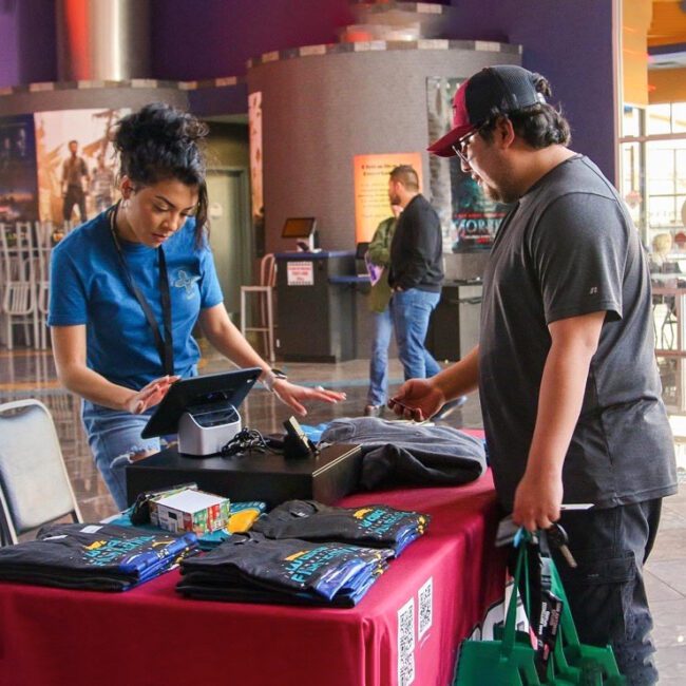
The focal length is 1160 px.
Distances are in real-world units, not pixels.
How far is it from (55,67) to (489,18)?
5.88 m

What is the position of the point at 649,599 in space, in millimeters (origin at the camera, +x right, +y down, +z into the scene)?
(1117, 936, 4234)

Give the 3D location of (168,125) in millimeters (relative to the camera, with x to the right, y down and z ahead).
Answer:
(-407, -508, 2707)

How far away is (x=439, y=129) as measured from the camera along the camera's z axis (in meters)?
11.8

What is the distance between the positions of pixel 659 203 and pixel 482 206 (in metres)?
2.85

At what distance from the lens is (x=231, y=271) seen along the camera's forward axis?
51.2ft

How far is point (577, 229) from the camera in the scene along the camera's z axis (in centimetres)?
214

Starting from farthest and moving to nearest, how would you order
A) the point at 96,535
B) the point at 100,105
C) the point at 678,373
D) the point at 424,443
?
the point at 100,105 > the point at 678,373 > the point at 424,443 > the point at 96,535

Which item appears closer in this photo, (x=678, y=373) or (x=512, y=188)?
(x=512, y=188)

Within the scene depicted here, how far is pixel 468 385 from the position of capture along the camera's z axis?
276cm

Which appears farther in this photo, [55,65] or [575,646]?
[55,65]

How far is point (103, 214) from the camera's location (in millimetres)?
2932

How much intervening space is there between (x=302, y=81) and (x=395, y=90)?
995 mm

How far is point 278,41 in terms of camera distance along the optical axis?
13.9 meters

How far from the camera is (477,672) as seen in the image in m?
2.13

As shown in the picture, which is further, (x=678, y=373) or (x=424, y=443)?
(x=678, y=373)

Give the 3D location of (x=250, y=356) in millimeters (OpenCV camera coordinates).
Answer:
(-251, 36, 3164)

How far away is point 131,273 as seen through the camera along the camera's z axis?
289cm

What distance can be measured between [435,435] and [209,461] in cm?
59

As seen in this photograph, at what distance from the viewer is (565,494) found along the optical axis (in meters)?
2.23

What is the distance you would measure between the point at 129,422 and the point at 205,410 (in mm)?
385

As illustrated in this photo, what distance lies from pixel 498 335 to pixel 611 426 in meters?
0.28

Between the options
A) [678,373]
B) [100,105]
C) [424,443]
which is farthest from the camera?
[100,105]
